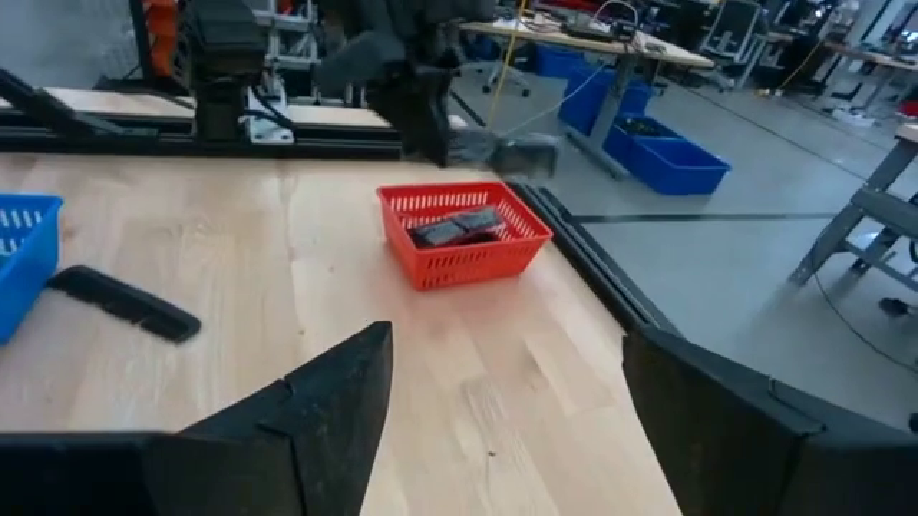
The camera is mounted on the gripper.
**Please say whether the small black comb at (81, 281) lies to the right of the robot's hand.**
no

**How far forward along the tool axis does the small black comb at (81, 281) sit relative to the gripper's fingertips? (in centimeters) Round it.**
23 cm

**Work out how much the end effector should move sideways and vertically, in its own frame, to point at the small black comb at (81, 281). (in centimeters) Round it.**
left by 31 cm / down by 9 cm

